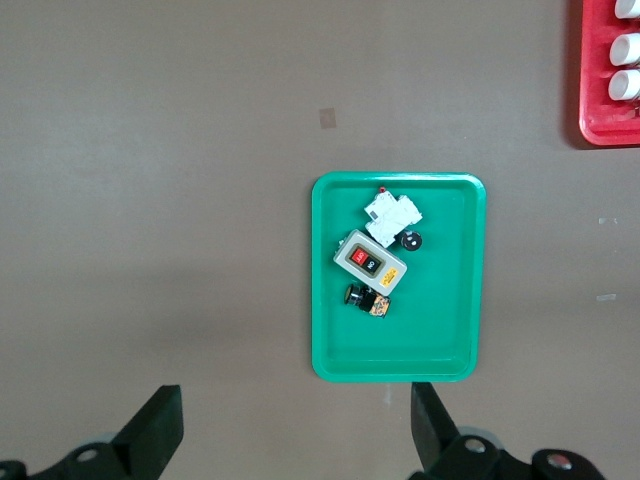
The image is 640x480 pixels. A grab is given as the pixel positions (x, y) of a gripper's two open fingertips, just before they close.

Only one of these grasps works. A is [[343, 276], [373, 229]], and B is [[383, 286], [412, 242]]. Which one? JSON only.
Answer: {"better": "A", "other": "finger_hits_object"}

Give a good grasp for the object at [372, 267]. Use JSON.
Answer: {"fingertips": [[353, 280], [383, 239]]}

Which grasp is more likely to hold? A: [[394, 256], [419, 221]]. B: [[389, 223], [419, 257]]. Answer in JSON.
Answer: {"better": "B", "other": "blocked"}

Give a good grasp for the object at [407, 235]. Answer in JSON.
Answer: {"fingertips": [[385, 237], [428, 240]]}

